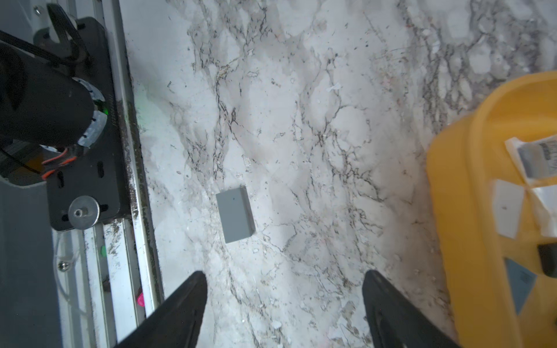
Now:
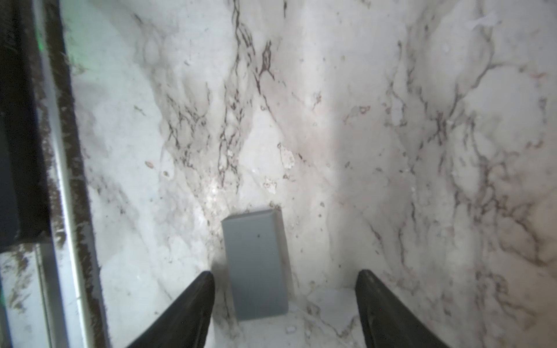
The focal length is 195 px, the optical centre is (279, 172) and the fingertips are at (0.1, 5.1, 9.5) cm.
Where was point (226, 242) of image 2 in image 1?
[219, 206]
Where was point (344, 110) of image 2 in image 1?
[272, 135]
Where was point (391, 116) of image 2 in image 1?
[295, 135]
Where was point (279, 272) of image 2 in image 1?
[245, 217]
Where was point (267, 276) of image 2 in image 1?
[239, 219]
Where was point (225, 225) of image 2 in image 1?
[217, 197]
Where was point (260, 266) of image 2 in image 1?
[235, 214]
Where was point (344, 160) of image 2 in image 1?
[275, 159]
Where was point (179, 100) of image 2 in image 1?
[192, 139]
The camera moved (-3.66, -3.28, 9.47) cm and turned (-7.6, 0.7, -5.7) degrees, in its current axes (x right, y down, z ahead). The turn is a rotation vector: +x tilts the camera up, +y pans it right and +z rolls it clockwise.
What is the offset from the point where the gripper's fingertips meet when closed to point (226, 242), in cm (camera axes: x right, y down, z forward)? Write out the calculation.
Match in image 1: (219, 206)
Lens distortion: small
Corrected for the turn = (219, 206) rotated by (7.6, -0.7, 5.7) degrees = (215, 174)
Parallax in y = 174 - 242 = -68 px
Pixels from centre = 174 - 172 = 2 px
Depth = (focal length * move down - pixels from centre * move ahead) / parallax = (195 * (-3.28) - 2 * 9.47) / (-68) = (-639.6 - 18.94) / (-68) = -658.54 / (-68) = 9.7 cm
Right of the camera ≈ -2.6 cm
Down from the camera ≈ 3.2 cm
From the fingertips = (right, down, depth) - fingertips = (-2.6, 3.2, 9.7) - (0.1, 5.1, 9.5) = (-2.7, -1.9, 0.2) cm
Would closing now pinch that exact spot? maybe
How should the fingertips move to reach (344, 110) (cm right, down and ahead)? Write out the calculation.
Match in image 1: (272, 135)
Lens distortion: small
Corrected for the turn = (272, 135) rotated by (7.6, -0.7, 5.7) degrees = (274, 107)
Parallax in x = 274 - 344 = -70 px
Pixels from centre = 274 - 279 = -5 px
Depth = (focal length * move right - pixels from centre * move ahead) / parallax = (195 * (-3.66) - (-5) * 9.47) / (-70) = (-713.7 - (-47.35)) / (-70) = -666.35 / (-70) = 9.5 cm
Right of the camera ≈ 3.2 cm
Down from the camera ≈ -2.8 cm
From the fingertips = (right, down, depth) - fingertips = (3.2, -2.8, 9.5) - (0.1, 5.1, 9.5) = (3.1, -7.9, 0.0) cm
Would closing now pinch that exact spot? no
